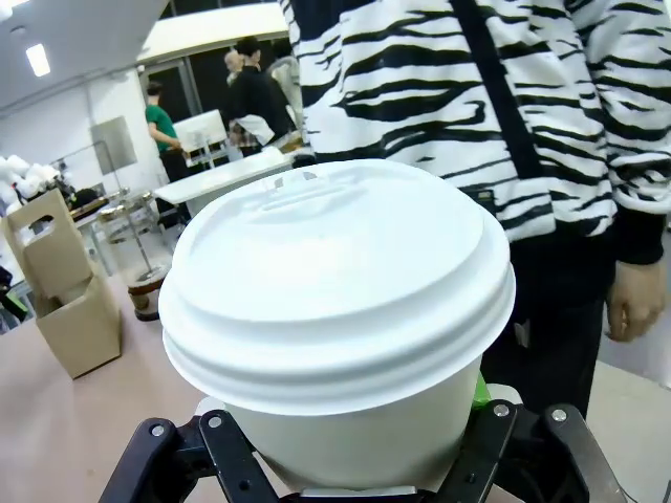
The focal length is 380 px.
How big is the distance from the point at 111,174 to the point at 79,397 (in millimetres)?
6275

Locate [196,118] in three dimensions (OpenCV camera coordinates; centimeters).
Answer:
(-183.6, -185.2, 457.5)

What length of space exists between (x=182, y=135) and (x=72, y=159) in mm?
2265

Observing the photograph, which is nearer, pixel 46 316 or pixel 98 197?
pixel 46 316

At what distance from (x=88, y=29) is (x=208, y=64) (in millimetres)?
3027

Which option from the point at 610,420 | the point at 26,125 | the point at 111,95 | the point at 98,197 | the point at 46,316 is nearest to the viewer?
the point at 46,316

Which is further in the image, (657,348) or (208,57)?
(208,57)

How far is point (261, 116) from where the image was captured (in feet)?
9.10

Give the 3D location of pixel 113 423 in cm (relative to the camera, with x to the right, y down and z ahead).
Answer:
(-22.1, 16.4, 31.0)

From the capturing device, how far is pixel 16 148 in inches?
168.12

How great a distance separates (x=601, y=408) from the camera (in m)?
1.04

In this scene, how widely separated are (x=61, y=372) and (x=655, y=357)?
1.83m

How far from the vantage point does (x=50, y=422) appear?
32.0 cm

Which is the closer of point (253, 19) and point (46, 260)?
point (46, 260)

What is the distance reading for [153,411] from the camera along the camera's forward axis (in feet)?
1.05

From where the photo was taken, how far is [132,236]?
1.531 feet

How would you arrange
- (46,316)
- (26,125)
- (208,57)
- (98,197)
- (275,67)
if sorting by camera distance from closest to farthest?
(46,316) < (98,197) < (275,67) < (26,125) < (208,57)

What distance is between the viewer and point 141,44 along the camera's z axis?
4.27 metres

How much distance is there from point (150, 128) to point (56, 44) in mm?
1643

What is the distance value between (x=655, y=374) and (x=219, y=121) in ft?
17.20

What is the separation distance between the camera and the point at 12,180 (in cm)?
165.1

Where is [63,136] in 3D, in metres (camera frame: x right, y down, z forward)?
(-4.342, -1.956, 4.755)

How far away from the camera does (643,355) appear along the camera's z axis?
1155 millimetres
